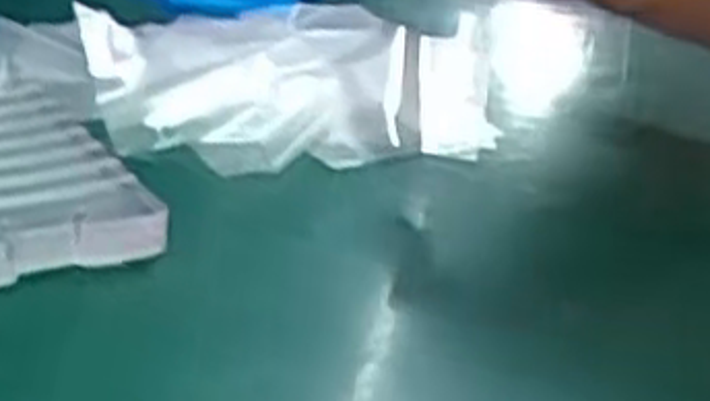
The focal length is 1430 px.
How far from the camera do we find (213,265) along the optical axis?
0.383 meters

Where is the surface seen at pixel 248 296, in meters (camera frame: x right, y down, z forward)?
(-0.028, 0.025, 0.372)

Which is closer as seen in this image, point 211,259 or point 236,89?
point 211,259

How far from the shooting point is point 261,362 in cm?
34.2

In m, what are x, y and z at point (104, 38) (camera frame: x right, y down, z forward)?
(-0.090, -0.058, 0.512)

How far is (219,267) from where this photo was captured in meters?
0.382

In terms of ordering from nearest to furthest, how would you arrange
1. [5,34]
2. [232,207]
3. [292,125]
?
[232,207] < [292,125] < [5,34]

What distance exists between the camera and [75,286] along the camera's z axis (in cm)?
36.4

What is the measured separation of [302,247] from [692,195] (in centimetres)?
13.7

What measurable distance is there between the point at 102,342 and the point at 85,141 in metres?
0.089

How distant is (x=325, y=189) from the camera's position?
427 millimetres

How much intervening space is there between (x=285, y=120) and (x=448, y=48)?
9.9 cm

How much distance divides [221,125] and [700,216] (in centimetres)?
15.2

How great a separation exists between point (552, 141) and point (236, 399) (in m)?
0.171

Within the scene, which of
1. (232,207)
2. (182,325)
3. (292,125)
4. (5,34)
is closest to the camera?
(182,325)

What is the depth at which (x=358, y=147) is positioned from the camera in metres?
0.450

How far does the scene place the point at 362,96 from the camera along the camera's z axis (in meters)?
0.479

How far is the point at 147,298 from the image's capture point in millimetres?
364

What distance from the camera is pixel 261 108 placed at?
463 mm

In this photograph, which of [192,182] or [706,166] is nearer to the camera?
[192,182]

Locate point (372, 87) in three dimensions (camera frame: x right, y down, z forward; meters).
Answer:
(0.006, -0.038, 0.487)
